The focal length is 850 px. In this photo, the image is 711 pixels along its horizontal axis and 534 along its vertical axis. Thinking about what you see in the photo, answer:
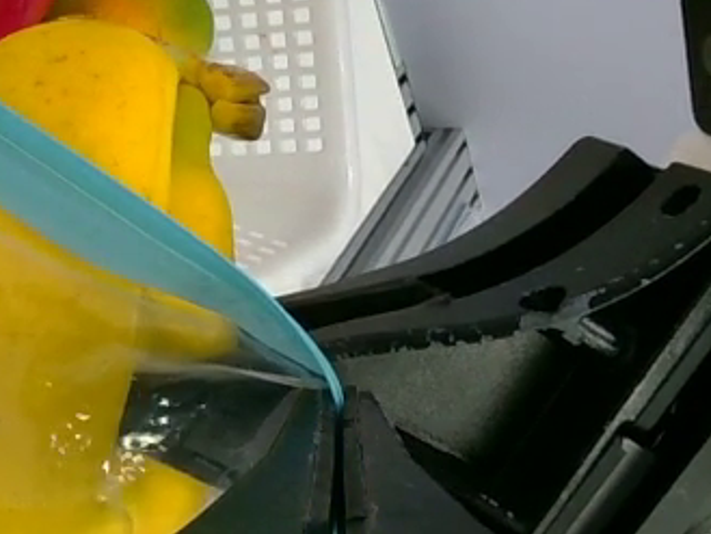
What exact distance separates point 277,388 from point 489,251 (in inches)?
2.50

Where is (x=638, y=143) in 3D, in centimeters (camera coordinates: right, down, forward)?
(24.1, -10.5, 71.8)

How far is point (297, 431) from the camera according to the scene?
0.367 ft

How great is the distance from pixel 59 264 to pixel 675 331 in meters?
0.11

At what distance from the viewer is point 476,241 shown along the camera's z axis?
0.622 feet

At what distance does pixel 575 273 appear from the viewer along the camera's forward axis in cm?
16.0

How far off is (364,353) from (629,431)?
0.172 feet

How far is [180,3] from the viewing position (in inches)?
14.52

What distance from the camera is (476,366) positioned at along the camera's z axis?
0.16 metres

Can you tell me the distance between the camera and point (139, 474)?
13.9 cm

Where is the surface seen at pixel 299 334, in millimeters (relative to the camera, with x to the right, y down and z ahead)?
(-9, 11, 134)

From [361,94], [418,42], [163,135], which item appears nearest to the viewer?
[163,135]

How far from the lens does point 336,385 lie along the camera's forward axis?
136 mm

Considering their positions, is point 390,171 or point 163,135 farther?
point 390,171

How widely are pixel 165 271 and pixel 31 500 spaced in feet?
0.14

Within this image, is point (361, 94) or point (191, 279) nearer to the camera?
point (191, 279)

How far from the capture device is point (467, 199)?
32.22 inches

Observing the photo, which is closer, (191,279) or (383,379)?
(191,279)

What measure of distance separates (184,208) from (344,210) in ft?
0.90

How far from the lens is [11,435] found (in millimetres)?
131

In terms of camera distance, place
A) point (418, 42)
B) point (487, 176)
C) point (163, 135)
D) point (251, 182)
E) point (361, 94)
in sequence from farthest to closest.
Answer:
point (487, 176)
point (418, 42)
point (361, 94)
point (251, 182)
point (163, 135)

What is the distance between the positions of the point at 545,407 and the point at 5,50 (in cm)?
12.1

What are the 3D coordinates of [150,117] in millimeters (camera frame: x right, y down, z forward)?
(-35, -25, 144)
